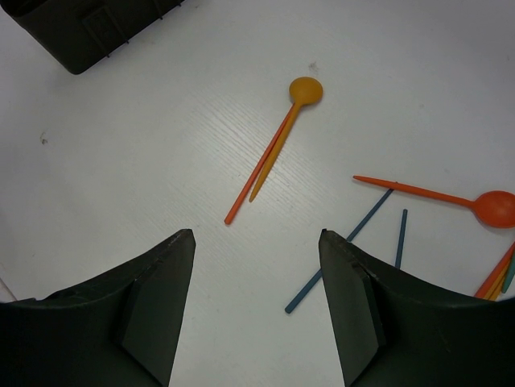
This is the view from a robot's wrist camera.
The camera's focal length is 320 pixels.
To approach the orange spoon at (494, 207), should a gripper at the image's centre head right or left in the picture? right
If the robot's rightward approach in the camera view was meant to end in line with the orange spoon at (494, 207), which error did it make, overshot or stopped short? stopped short
